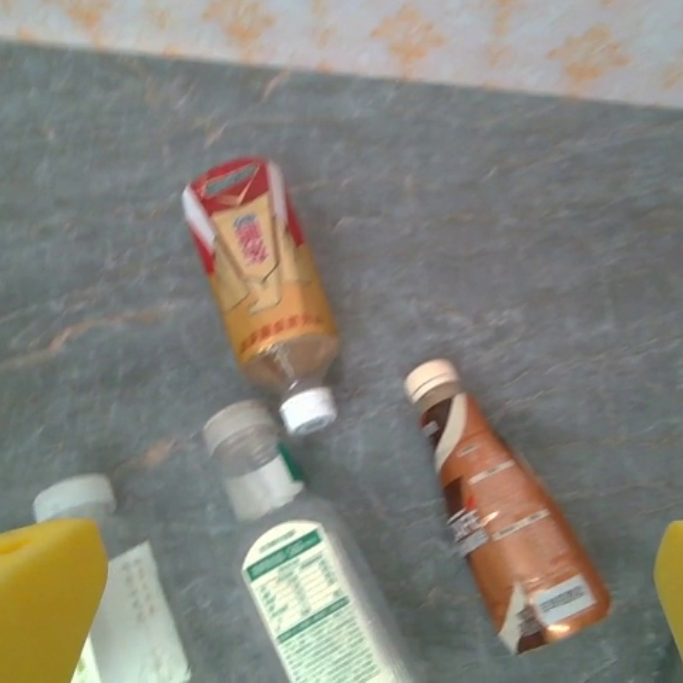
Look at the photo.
1. Tallying items from right to left across the image, does the white cap at (308, 411) get tallied before the brown bottle at (538, 582)? Format: JSON
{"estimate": "no"}
2. If you swept your eyes up from the bottom edge of the picture, which of the brown bottle at (538, 582) or the white cap at (308, 411) would you come to first? Format: JSON
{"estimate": "the brown bottle"}
3. To crop away whatever lies beyond the white cap at (308, 411), on the side opposite the brown bottle at (538, 582), which edge of the image would you trim, right or left? Format: JSON
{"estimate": "left"}
4. If you rotated this photo by 180 degrees, would the brown-labelled bottle at (245, 226) be the higher of the two, compared with the brown bottle at (538, 582)? Format: JSON
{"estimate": "no"}
